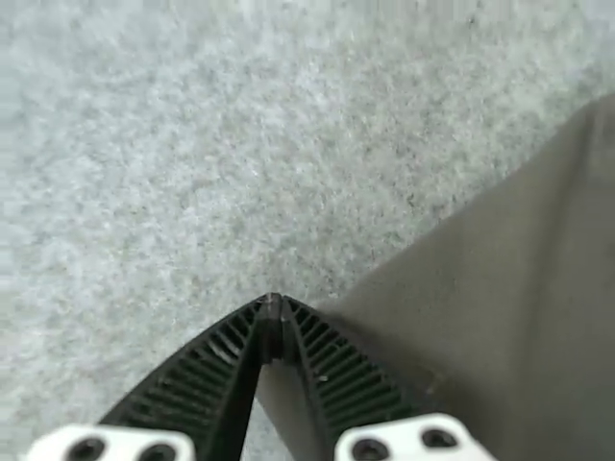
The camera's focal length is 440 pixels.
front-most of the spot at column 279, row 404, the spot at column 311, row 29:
The spot at column 279, row 404.
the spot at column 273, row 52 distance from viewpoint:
6.4 inches.
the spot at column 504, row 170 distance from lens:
6.2 inches.
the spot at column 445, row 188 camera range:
6.0 inches.
